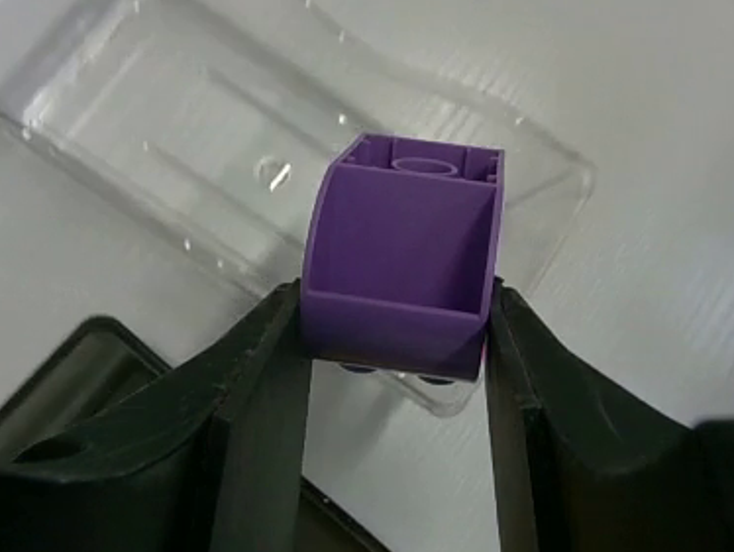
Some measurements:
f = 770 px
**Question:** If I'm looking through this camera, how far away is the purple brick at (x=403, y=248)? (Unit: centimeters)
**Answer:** Around 13.4 cm

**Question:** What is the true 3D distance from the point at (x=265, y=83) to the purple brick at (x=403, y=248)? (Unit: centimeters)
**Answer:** Around 13.7 cm

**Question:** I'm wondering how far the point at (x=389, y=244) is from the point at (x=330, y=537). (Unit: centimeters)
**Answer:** Around 14.0 cm

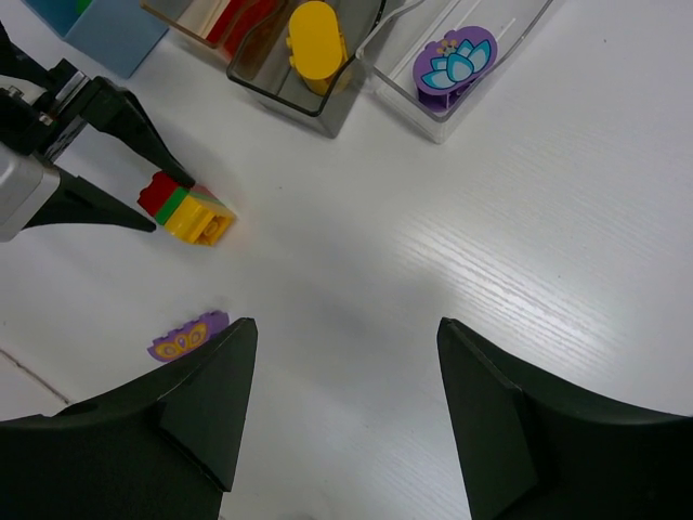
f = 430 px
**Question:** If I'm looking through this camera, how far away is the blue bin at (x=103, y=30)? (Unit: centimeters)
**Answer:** Around 34.1 cm

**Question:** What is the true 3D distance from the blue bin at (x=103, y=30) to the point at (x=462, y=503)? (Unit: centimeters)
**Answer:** Around 47.5 cm

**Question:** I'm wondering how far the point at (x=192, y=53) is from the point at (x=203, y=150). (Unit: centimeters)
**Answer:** Around 9.0 cm

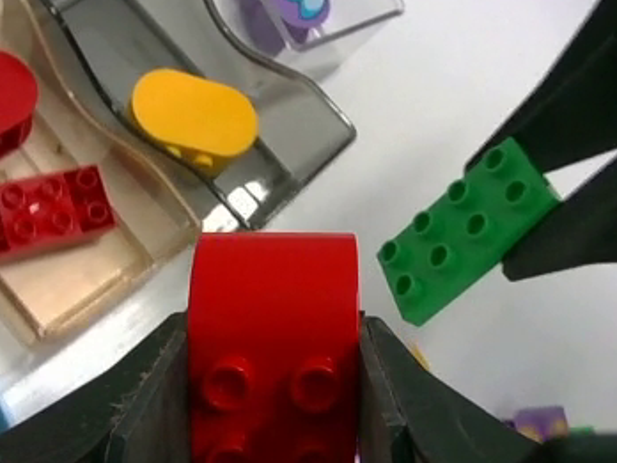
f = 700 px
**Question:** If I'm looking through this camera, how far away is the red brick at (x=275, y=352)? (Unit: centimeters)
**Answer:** Around 12.8 cm

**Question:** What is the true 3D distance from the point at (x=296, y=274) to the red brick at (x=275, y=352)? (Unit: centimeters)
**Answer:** Around 1.5 cm

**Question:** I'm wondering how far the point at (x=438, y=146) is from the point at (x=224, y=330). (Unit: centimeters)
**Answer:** Around 34.0 cm

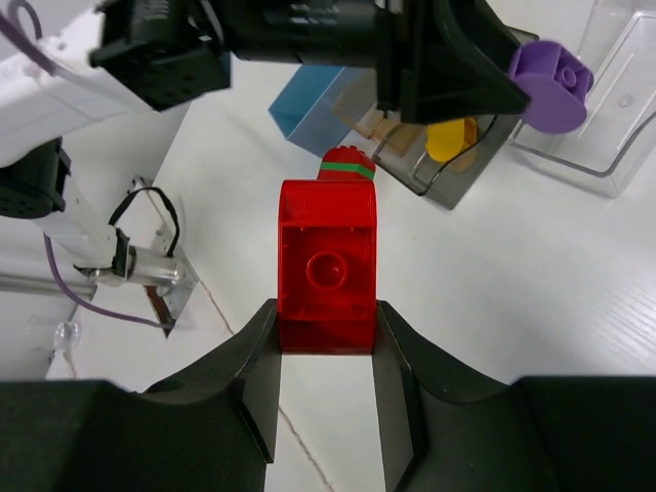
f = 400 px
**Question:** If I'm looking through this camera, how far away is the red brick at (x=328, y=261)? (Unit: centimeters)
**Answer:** Around 13.4 cm

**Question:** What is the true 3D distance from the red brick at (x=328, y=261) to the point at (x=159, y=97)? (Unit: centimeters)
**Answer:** Around 23.1 cm

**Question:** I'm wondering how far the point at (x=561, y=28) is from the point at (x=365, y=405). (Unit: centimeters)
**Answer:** Around 42.2 cm

